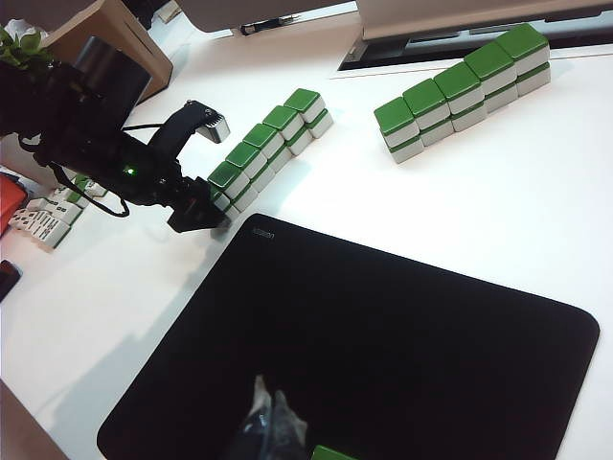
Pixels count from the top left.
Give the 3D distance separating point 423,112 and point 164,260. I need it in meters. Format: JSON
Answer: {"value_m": 0.360}
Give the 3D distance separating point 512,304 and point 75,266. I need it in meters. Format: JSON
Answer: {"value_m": 0.603}
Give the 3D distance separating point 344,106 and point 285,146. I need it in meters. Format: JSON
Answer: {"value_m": 0.094}
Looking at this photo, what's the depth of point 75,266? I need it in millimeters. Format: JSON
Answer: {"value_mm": 655}
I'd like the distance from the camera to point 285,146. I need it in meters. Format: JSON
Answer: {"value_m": 0.543}
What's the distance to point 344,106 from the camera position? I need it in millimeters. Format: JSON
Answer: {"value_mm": 563}
